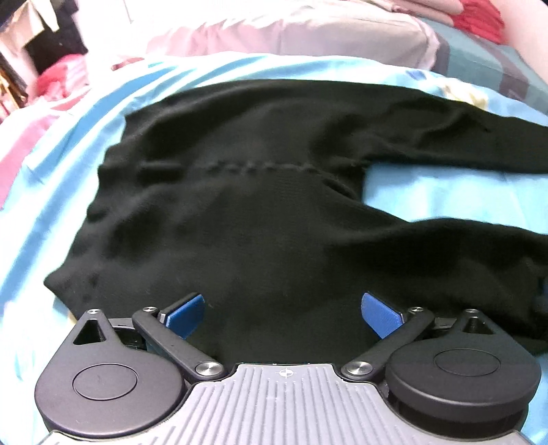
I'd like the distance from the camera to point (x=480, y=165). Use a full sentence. Point (x=480, y=165) has a depth from the camera of 22.7cm.
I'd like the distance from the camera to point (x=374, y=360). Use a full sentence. Point (x=374, y=360) has a depth from the camera of 6.5cm.
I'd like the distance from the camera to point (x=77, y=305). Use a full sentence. Point (x=77, y=305) has a depth from the camera of 15.6cm.
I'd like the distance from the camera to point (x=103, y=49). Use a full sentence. Point (x=103, y=49) has a depth from the camera of 59.3cm.
